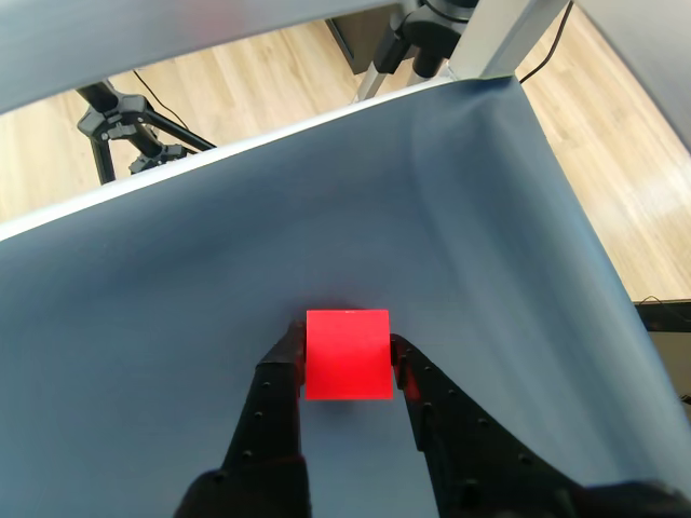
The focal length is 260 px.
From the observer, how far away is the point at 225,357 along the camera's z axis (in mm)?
167

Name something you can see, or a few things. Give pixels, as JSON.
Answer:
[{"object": "red cube", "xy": [348, 354]}]

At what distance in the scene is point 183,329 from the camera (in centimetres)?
16.8

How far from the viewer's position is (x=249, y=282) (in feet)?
0.582

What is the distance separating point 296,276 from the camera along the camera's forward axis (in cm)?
18.1

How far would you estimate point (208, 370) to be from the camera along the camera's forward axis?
16.4 centimetres

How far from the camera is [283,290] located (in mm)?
179

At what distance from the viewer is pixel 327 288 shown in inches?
7.16

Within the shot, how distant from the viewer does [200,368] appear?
164 mm
